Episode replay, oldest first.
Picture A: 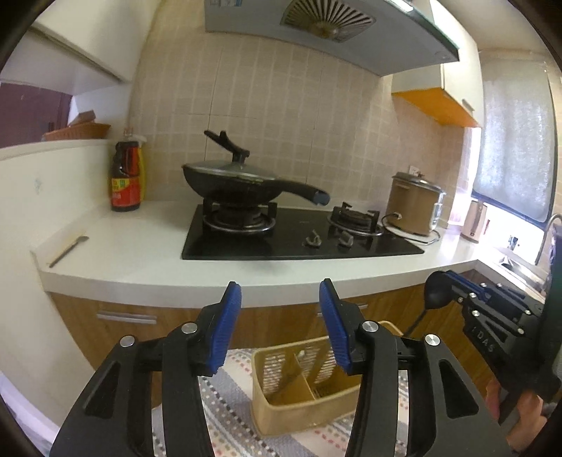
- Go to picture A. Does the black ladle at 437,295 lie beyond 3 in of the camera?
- yes
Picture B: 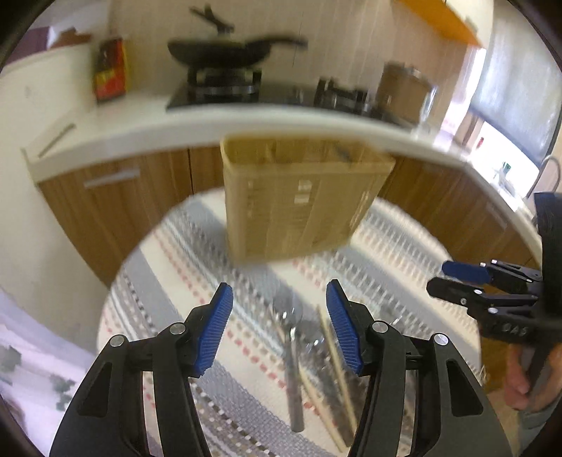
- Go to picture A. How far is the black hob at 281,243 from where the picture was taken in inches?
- 21.2 in
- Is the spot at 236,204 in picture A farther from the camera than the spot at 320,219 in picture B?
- yes
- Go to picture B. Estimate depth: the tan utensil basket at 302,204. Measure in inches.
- 8.4 in
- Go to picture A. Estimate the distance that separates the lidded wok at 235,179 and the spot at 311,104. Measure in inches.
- 24.0 in
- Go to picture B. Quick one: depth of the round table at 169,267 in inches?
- 9.9 in
